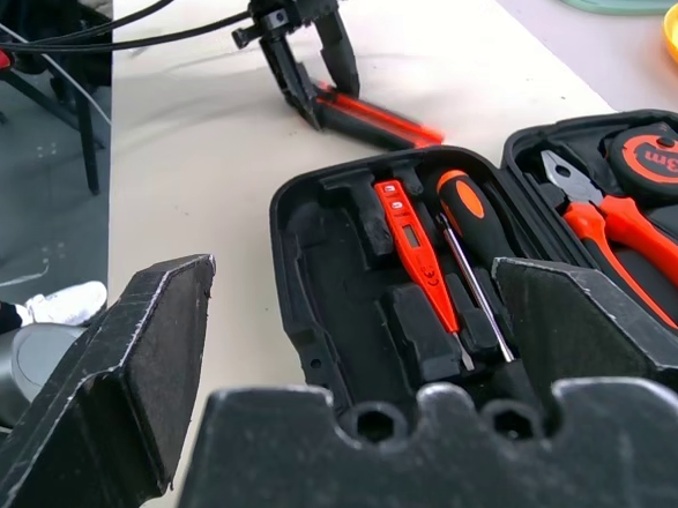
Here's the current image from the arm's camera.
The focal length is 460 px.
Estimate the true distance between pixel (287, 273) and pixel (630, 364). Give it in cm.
roughly 18.6cm
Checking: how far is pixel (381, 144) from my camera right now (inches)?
roughly 12.9in
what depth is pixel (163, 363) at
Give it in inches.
roughly 2.7in
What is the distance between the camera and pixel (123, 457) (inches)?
roughly 2.4in
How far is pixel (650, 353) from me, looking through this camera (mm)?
roughly 60mm
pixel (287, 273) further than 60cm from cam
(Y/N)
N
